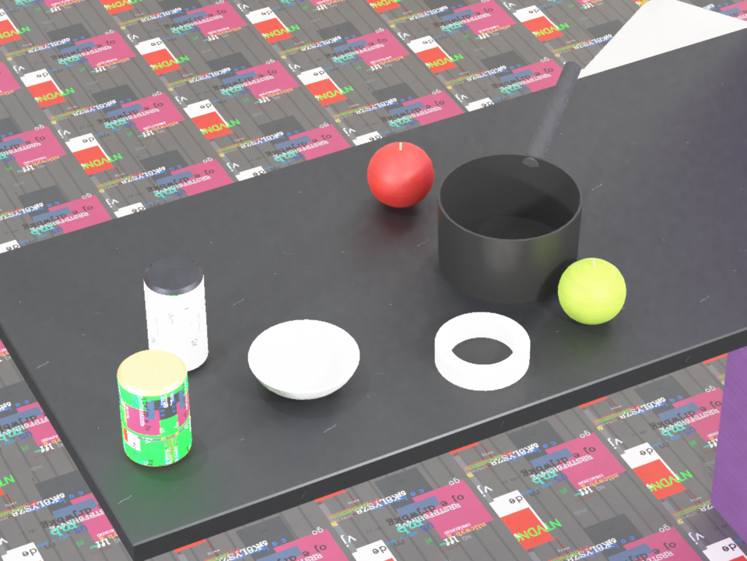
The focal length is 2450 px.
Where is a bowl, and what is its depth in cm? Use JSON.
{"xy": [303, 358], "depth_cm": 277.4}
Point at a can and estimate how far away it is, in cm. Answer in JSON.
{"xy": [177, 309], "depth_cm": 269.8}
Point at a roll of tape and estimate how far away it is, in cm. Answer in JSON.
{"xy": [478, 372], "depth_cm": 272.5}
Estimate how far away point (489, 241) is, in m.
2.799
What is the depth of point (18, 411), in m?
4.083
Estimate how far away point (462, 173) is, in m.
2.914
